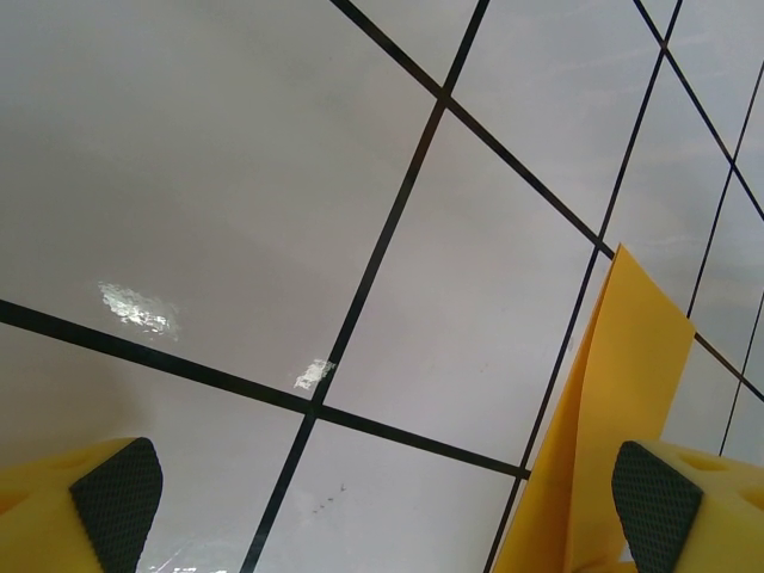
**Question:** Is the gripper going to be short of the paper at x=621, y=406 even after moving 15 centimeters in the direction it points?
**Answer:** No

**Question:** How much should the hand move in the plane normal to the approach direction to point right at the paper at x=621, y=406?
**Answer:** Right by 4 inches, then down by 3 inches

